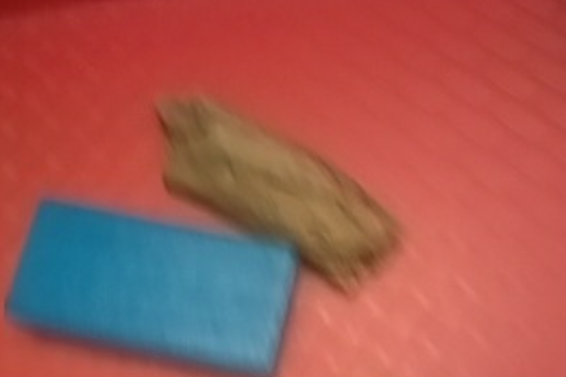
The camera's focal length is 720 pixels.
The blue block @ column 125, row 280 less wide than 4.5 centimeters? yes
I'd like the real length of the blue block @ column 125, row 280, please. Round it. 6 centimeters
